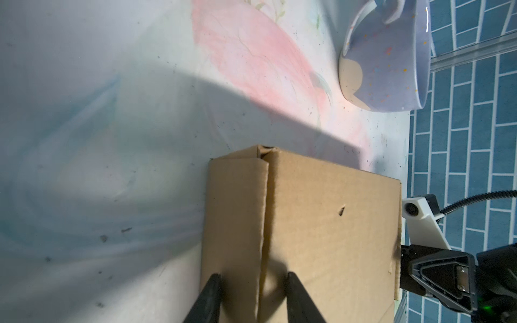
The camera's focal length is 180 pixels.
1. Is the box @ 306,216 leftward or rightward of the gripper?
Right.
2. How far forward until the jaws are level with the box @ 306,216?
0.017 m.
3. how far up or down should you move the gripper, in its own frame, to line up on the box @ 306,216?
0.023 m up.
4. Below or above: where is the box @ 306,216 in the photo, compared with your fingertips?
Above.
